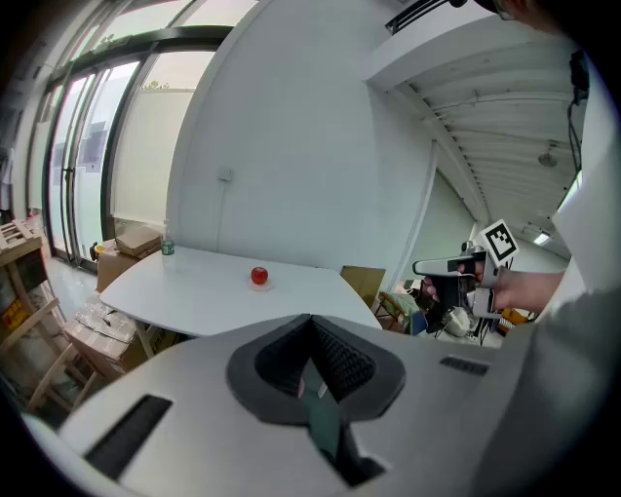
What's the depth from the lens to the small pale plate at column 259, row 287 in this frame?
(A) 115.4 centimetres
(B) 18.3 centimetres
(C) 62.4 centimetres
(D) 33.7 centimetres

(C)

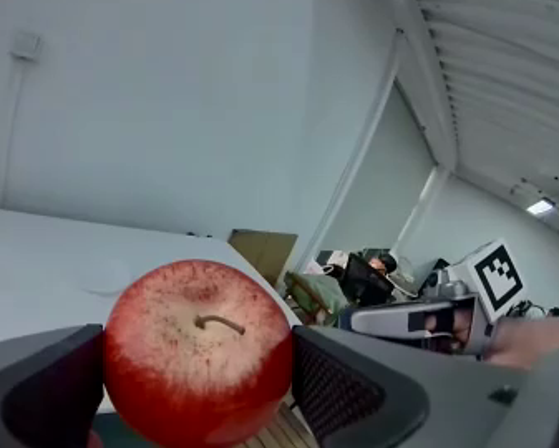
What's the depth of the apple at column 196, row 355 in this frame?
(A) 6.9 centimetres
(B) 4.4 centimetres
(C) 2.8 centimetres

(A)

